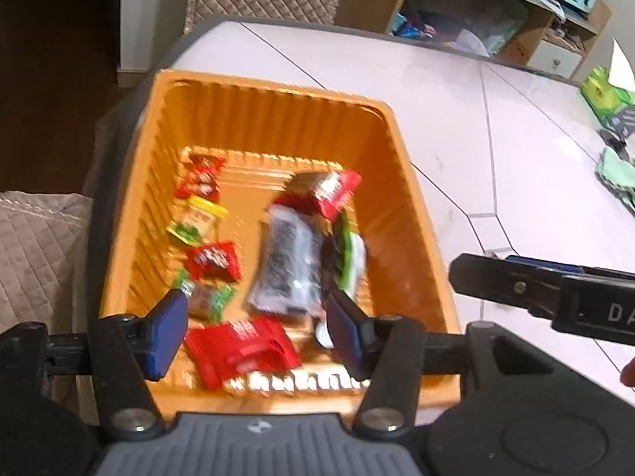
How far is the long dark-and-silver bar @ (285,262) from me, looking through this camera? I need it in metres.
0.299 metres.
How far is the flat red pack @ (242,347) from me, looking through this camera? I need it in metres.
0.249 metres.
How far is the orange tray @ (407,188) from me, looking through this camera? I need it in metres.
0.315 metres.
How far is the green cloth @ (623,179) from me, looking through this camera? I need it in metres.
0.499 metres.
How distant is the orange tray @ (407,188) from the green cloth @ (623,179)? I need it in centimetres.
51.3 centimetres.
